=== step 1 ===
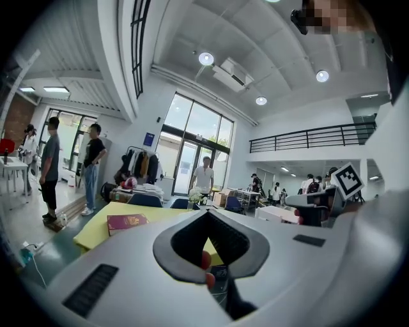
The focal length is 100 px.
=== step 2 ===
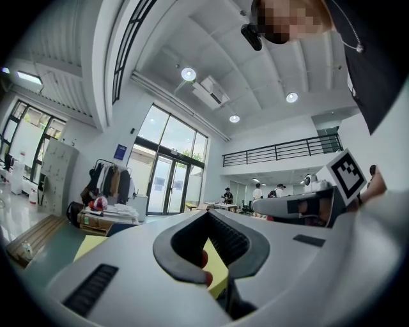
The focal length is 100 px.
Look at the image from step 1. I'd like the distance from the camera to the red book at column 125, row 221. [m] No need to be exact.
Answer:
approx. 0.5 m
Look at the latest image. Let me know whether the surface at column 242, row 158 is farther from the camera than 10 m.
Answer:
no
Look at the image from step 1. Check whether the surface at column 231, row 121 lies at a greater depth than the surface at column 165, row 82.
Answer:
yes
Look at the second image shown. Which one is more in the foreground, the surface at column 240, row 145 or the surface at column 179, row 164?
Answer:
the surface at column 179, row 164
